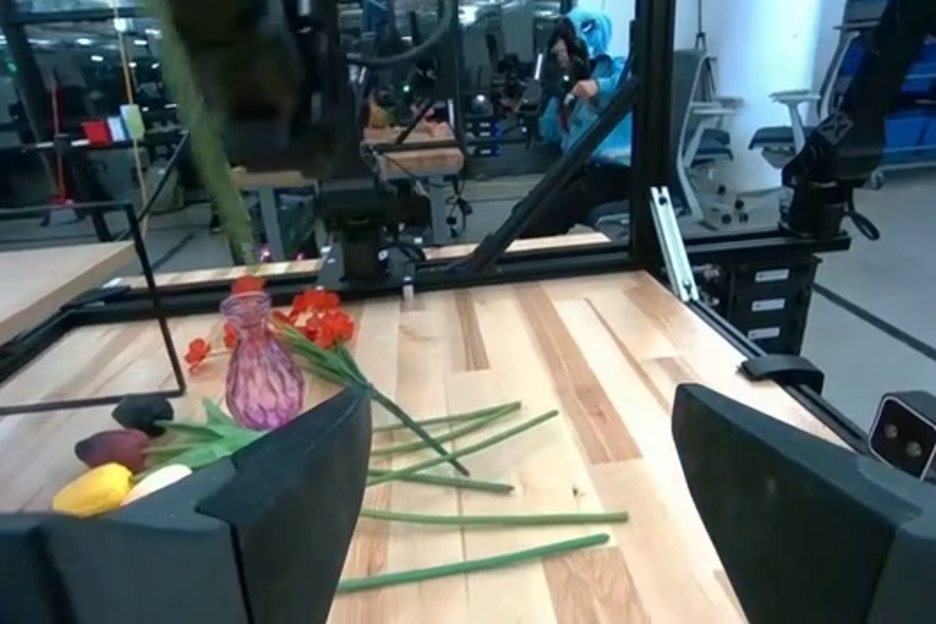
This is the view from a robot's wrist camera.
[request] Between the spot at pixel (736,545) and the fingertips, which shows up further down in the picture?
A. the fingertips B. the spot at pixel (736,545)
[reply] B
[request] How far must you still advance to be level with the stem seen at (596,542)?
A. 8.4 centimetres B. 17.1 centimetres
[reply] B
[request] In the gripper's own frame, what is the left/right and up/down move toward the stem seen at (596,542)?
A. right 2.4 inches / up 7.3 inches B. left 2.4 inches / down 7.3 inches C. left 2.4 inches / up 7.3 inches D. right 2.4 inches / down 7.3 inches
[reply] D
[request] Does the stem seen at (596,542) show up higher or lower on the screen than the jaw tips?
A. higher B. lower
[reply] B
